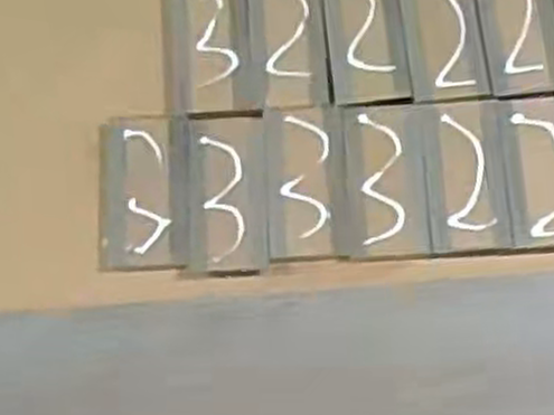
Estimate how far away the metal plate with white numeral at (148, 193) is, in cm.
45.3
